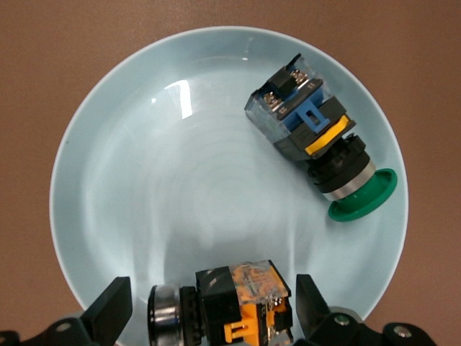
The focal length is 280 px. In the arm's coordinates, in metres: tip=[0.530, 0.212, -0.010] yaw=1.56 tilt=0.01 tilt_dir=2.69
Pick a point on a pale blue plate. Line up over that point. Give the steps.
Pale blue plate: at (145, 166)
Going straight down, the gripper lands at: (215, 281)
Error right in the picture ≈ -0.038 m
Error up in the picture ≈ 0.069 m
Picture right, in the arm's axes = (cos(yaw), sin(yaw)) = (cos(1.56), sin(1.56)) = (0.011, 1.000)
Picture up, in the arm's axes = (-sin(yaw), cos(yaw)) = (-1.000, 0.011)
Move = error right × picture right + error up × picture up = -0.038 × (0.011, 1.000) + 0.069 × (-1.000, 0.011) = (-0.069, -0.037) m
Goal = tip + move = (0.530, 0.212) + (-0.069, -0.037) = (0.461, 0.175) m
Length of the move = √((-0.069)² + (-0.037)²) = 0.078 m
Already lined up (within 0.02 m)? 0.078 ≥ 0.02, so no
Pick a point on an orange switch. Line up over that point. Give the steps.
Orange switch: at (241, 303)
Going straight down, the gripper lands at: (215, 281)
Error right in the picture ≈ 0.015 m
Error up in the picture ≈ 0.010 m (as if seen from straight overhead; perspective puts the point's pixel below the landing spot)
Picture right, in the arm's axes = (cos(yaw), sin(yaw)) = (cos(1.56), sin(1.56)) = (0.011, 1.000)
Picture up, in the arm's axes = (-sin(yaw), cos(yaw)) = (-1.000, 0.011)
Move = error right × picture right + error up × picture up = 0.015 × (0.011, 1.000) + 0.010 × (-1.000, 0.011) = (-0.010, 0.015) m
Goal = tip + move = (0.530, 0.212) + (-0.010, 0.015) = (0.520, 0.227) m
Length of the move = √((-0.010)² + 0.015²) = 0.018 m
Already lined up (within 0.02 m)? 0.018 < 0.02, so yes
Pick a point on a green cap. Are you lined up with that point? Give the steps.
Green cap: at (364, 198)
Going straight down, the gripper lands at: (215, 281)
Error right in the picture ≈ 0.075 m
Error up in the picture ≈ 0.052 m
Picture right, in the arm's axes = (cos(yaw), sin(yaw)) = (cos(1.56), sin(1.56)) = (0.011, 1.000)
Picture up, in the arm's axes = (-sin(yaw), cos(yaw)) = (-1.000, 0.011)
Move = error right × picture right + error up × picture up = 0.075 × (0.011, 1.000) + 0.052 × (-1.000, 0.011) = (-0.051, 0.076) m
Goal = tip + move = (0.530, 0.212) + (-0.051, 0.076) = (0.479, 0.288) m
Length of the move = √((-0.051)² + 0.076²) = 0.092 m
Lined up (within 0.02 m)? 0.092 ≥ 0.02, so no
